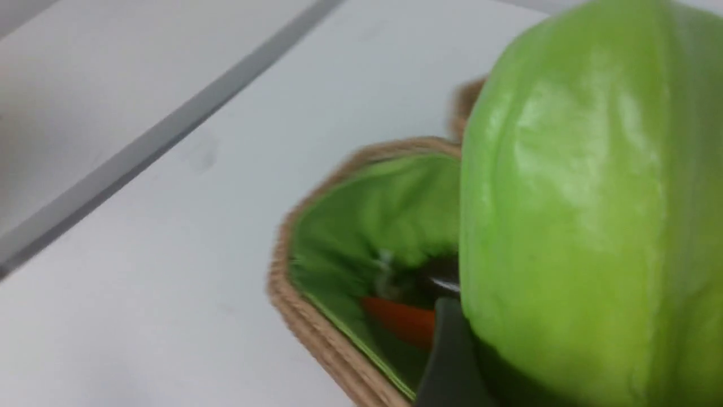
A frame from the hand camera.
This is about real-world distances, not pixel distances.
Query: Please compute the straight-line distance between the spot at (179, 70) and the spot at (271, 363). Tell me briefly.
Result: Estimated: 0.516 m.
Query: Could you check which is nearer to the camera, the spot at (179, 70) or the spot at (200, 220)? Tell me briefly.
Result: The nearer one is the spot at (200, 220).
Query: In this picture, how far from the camera is the spot at (271, 363)? Tell me briefly.
Result: The spot at (271, 363) sits about 0.444 m away.
Query: Estimate depth: the spot at (57, 135). Tell me briefly.
Result: The camera is 0.752 m from the spot at (57, 135).
Query: Which is closer to where the photo was taken from, the spot at (265, 188) or the spot at (87, 81)? Tell me briefly.
Result: Should be the spot at (265, 188).
Query: Could you work out the distance between the spot at (57, 135) and the spot at (87, 81)? Tell me briefly.
Result: Somewhere around 0.125 m.
Query: Find the distance between the spot at (160, 290) and the camera. Tell me briefly.
Result: The spot at (160, 290) sits about 0.533 m away.
